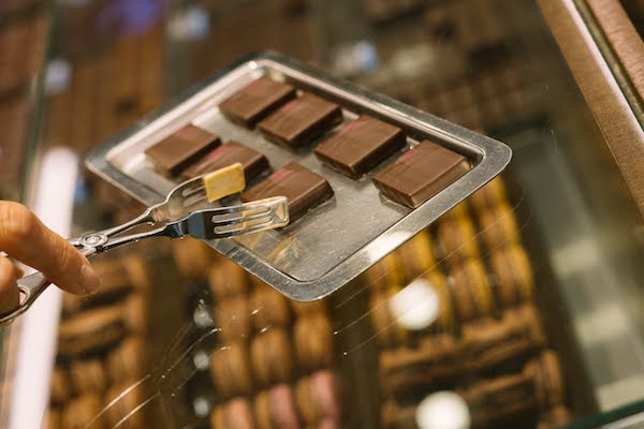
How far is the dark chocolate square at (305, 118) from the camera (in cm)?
60.4
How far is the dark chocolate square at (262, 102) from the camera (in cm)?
63.0
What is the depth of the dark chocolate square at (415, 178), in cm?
55.0
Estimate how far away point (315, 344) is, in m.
0.52
